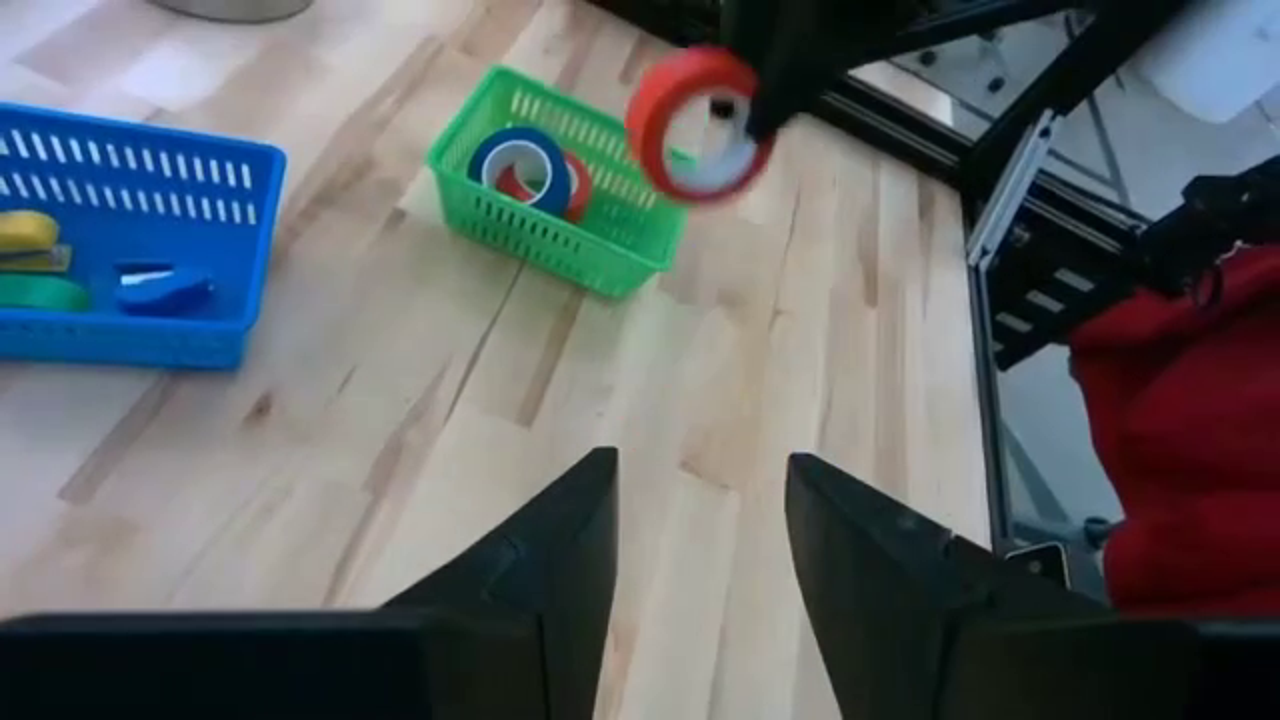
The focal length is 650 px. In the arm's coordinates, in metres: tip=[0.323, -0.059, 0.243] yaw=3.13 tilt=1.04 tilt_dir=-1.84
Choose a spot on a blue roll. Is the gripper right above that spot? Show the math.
Blue roll: pixel (517, 163)
Spot straight below the gripper: (448, 715)
Gap right in the picture ≈ -0.024 m (measured in the arm's xy plane; from this camera angle, the point appears right of the landing spot)
Gap up in the picture ≈ 0.311 m
Picture right, in the arm's axes = (cos(yaw), sin(yaw)) = (cos(3.13), sin(3.13)) = (-1.000, 0.012)
Picture up, in the arm's axes = (-sin(yaw), cos(yaw)) = (-0.012, -1.000)
Move = gap right * picture right + gap up * picture up = -0.024 * (-1.000, 0.012) + 0.311 * (-0.012, -1.000) = (0.020, -0.311) m
Target = tip + move = (0.323, -0.059) + (0.020, -0.311) = (0.343, -0.370) m
Length of the move = sqrt(0.020^2 + (-0.311)^2) = 0.312 m
Lined up (within 0.02 m)? 0.312 >= 0.02, so no
